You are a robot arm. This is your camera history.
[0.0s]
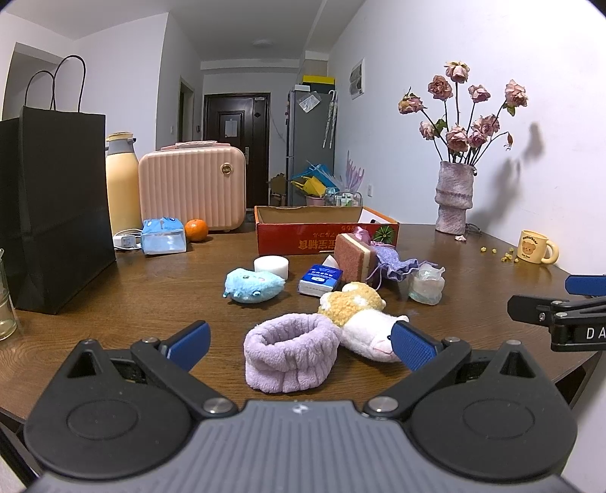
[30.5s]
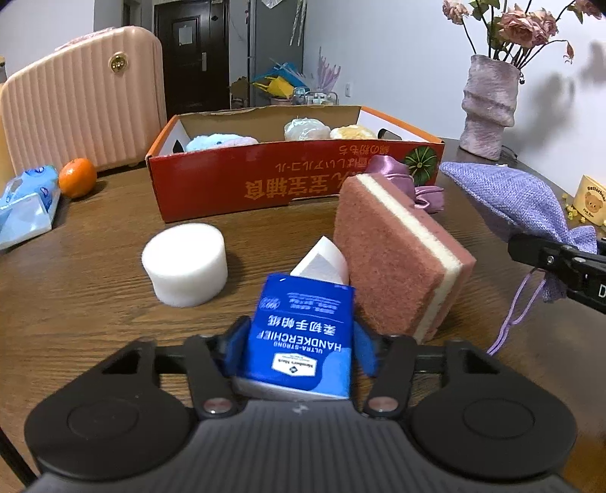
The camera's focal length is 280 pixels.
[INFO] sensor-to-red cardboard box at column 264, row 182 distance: 26 cm.
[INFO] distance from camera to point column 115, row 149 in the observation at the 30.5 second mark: 35 cm.
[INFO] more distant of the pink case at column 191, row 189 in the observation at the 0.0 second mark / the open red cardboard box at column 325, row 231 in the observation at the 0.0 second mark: The pink case.
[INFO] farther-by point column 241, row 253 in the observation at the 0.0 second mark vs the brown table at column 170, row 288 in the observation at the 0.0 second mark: 17 cm.
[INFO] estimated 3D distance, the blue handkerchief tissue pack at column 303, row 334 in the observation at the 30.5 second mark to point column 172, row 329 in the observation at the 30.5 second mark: 9 cm.
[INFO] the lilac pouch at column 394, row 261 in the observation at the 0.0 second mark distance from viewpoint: 42 cm.
